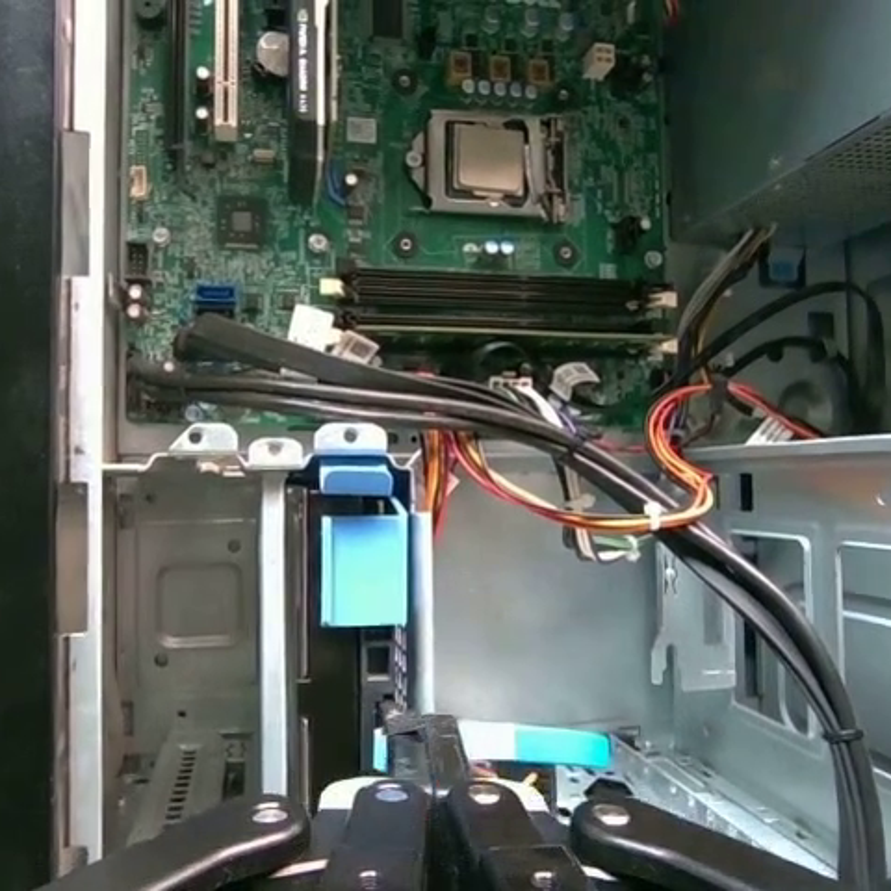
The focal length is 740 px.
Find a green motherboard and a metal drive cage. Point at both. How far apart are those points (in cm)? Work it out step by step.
Green motherboard: at (400, 112), depth ≈ 32.5 cm
Metal drive cage: at (186, 593), depth ≈ 31.6 cm
Gap in the image plane ≈ 23.1 cm
Depth gap = 32.5 − 31.6 = 0.9 cm
Straight-line distance = √(gap in the image plane² + depth gap²) = √(23.1² + 0.9²) = 23.1 cm
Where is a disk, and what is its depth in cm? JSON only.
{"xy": [338, 695], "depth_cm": 17.6}
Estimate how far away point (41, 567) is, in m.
0.14
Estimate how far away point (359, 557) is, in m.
0.17
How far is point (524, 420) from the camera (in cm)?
26.3
